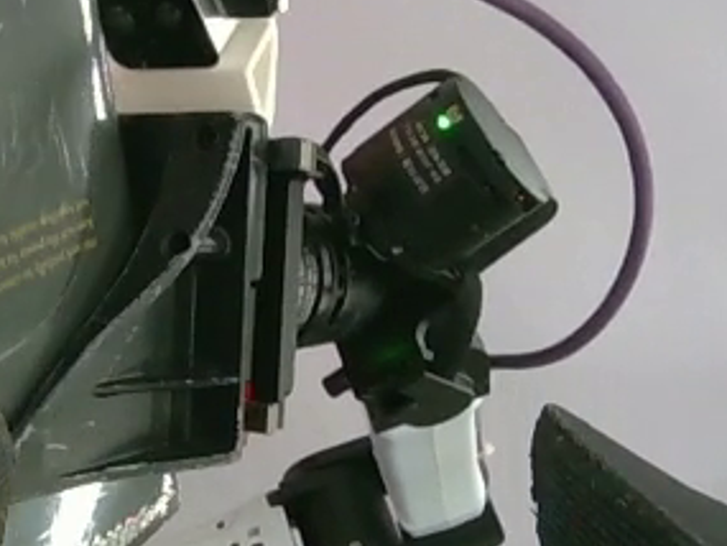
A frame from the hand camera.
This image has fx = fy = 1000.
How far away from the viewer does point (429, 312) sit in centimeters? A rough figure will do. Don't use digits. Forty centimetres.
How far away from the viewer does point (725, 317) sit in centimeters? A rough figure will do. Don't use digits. Eighty-four centimetres.
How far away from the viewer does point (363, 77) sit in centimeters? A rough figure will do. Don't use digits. Eighty-five centimetres.
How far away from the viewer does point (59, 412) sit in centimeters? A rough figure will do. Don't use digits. Twenty-four centimetres.
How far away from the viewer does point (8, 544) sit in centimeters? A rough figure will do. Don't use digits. Twenty-three centimetres.
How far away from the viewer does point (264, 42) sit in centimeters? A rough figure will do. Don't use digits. Thirty-one centimetres.
